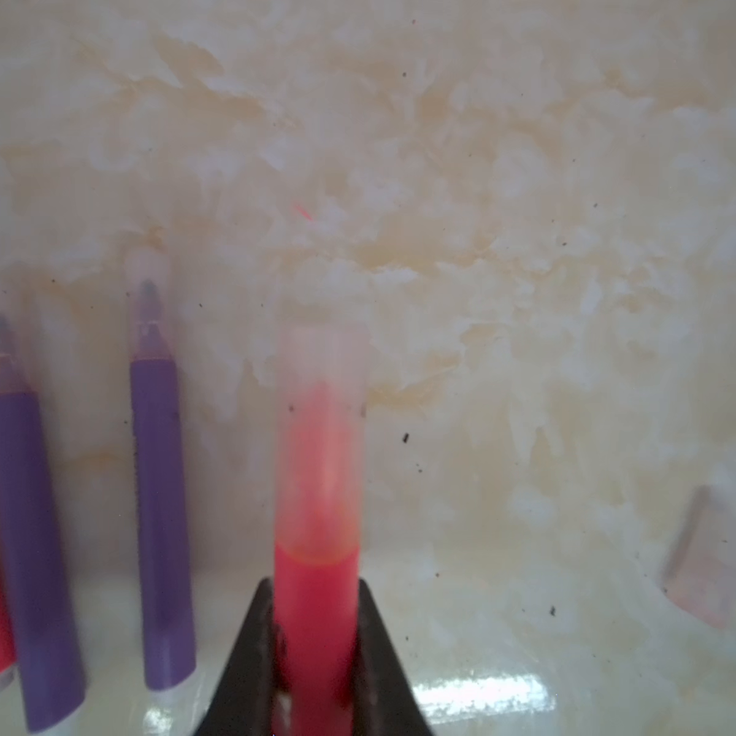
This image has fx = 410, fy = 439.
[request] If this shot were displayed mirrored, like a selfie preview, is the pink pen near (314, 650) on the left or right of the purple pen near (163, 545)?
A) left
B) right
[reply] A) left
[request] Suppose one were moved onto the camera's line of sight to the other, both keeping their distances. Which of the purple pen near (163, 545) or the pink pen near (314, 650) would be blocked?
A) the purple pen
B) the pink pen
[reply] A) the purple pen
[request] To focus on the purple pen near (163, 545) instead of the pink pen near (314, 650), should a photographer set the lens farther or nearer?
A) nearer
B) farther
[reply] B) farther
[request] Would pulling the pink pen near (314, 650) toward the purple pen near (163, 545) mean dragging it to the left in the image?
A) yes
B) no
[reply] A) yes
